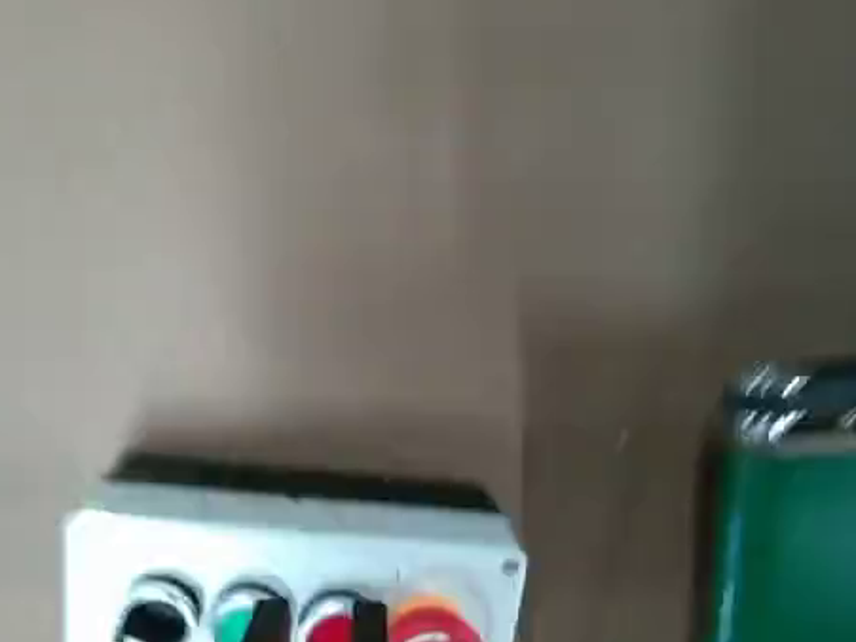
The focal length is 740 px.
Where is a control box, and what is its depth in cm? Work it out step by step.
Position in the image: (293, 547)
Endpoints: (62, 563), (522, 599)
Apparent size = sqrt((522 - 62)^2 + (599 - 563)^2) = 461 px
True size ≈ 17.2 cm
Depth = focal length * true size / apparent size = 740 * 17.2 / 461 = 27.6 cm
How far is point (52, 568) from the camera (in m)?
0.340
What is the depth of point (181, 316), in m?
0.313
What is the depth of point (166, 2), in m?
0.281
